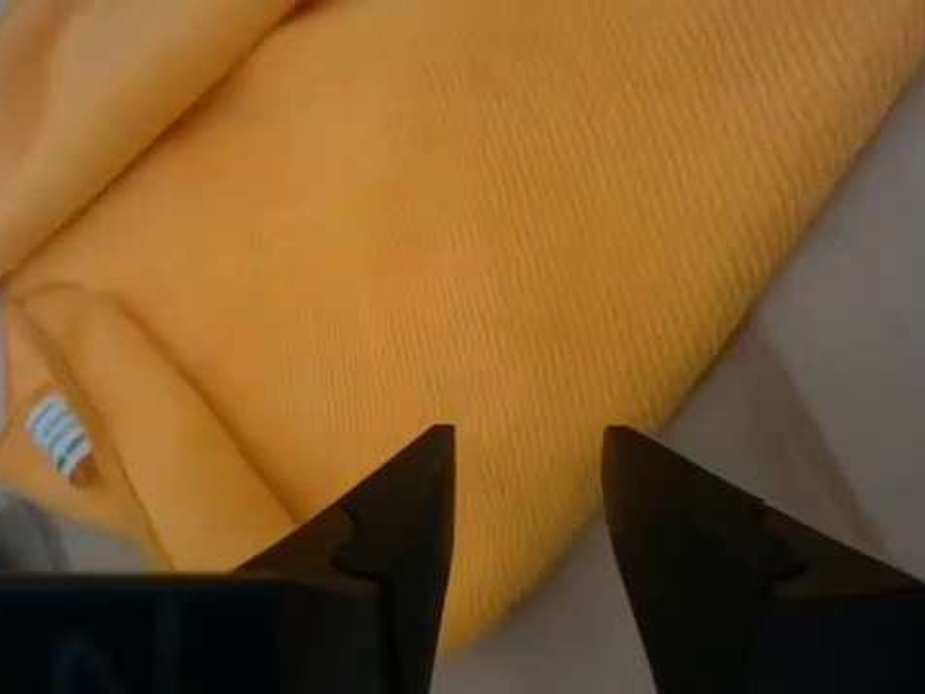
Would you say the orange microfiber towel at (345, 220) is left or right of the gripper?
Left.
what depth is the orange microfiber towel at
0.15 m.
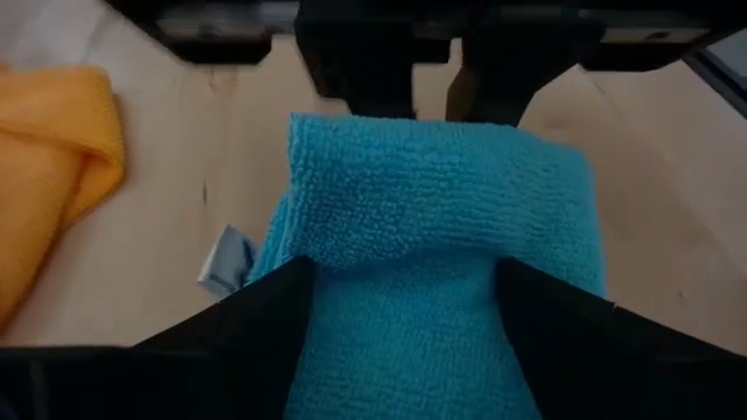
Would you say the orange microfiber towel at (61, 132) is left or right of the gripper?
Left.
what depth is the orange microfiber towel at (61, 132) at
0.14 m.
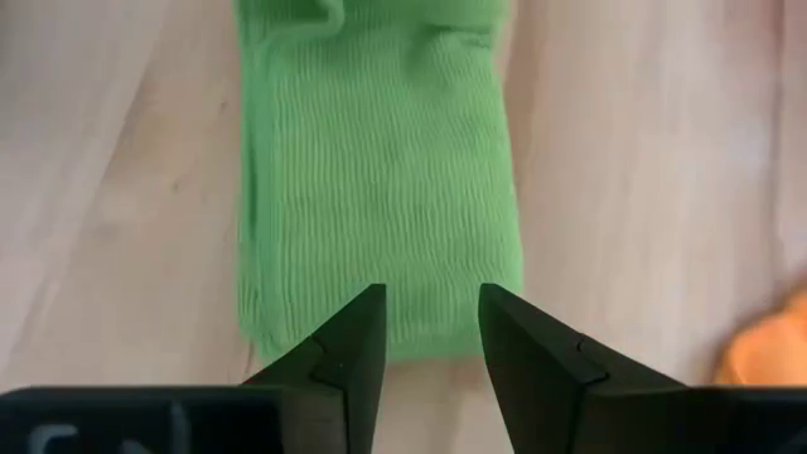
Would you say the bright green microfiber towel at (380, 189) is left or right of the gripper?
Left.
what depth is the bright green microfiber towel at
0.14 m.
